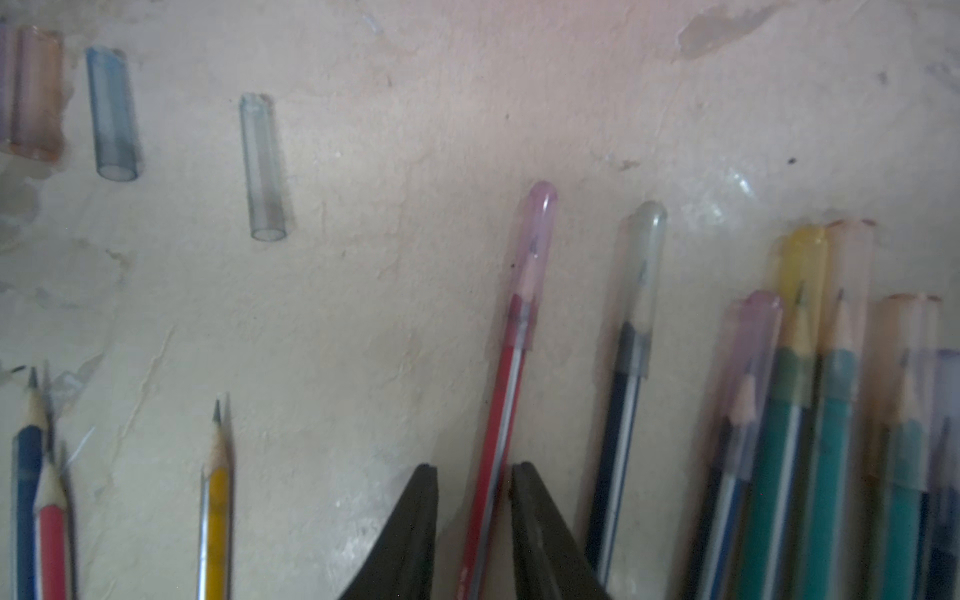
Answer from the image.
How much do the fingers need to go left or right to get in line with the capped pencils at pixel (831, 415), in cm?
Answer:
About 9.4 cm to the right, I think.
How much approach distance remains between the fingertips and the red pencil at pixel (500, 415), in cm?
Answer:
Roughly 1.2 cm.
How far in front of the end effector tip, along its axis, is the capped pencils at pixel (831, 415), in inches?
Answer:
I'd say 0.2 in.
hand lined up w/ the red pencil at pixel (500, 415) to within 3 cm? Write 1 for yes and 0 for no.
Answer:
1
